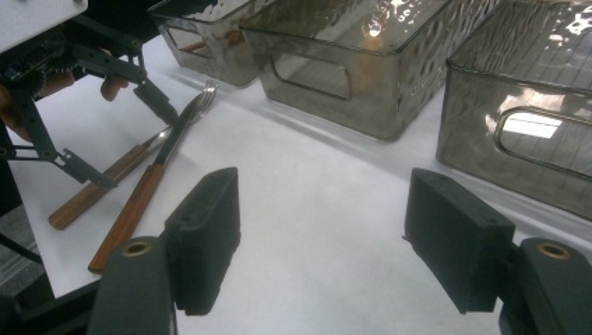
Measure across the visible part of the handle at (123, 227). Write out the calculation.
True size ≈ 9.8 cm
Endpoints: (96, 272), (161, 165)
Size in the image = √((161 − 96)² + (272 − 165)²) = 125 px
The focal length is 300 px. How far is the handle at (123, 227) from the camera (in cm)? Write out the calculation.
Depth = focal length × true size ÷ size in the image = 300 × 9.8 ÷ 125 = 23.5 cm
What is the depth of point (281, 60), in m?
0.258
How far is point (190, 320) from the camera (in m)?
0.180
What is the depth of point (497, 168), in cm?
18.0
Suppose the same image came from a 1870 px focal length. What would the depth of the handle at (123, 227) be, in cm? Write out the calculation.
Depth = focal length × true size ÷ size in the image = 1870 × 9.8 ÷ 125 = 146.6 cm
